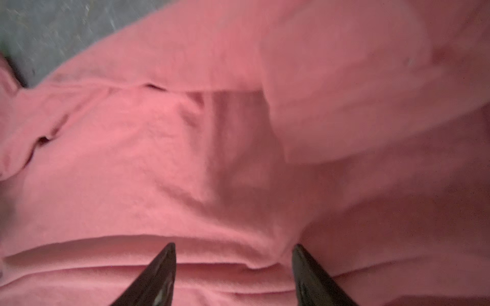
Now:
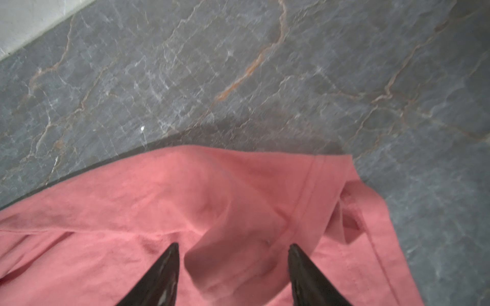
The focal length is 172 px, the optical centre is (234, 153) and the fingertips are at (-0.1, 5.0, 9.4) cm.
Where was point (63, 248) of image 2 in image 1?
[102, 109]
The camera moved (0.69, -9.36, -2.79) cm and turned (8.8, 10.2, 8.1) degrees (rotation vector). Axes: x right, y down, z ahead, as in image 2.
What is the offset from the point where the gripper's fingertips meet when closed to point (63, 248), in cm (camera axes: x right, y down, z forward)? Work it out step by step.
In image 1: (102, 109)
Lens distortion: small
Corrected for the turn = (102, 109) rotated by (-8.8, -10.2, -8.1) degrees = (45, 155)
Shift in y = 155 - 248 = -93 px
Pixels from centre = 155 - 153 = 2 px
Depth = (focal length * move down - pixels from centre * move ahead) / shift = (172 * (-9.36) - 2 * (-2.79)) / (-93) = (-1609.92 - (-5.58)) / (-93) = -1604.34 / (-93) = 17.3 cm
Right of the camera ~ -17.2 cm
Down from the camera ~ 9.1 cm
Offset = (right, down, depth) - fingertips = (-17.2, 9.1, 17.3) - (-0.1, 5.0, 9.4) = (-17.1, 4.1, 7.9) cm
Between the fingers? no
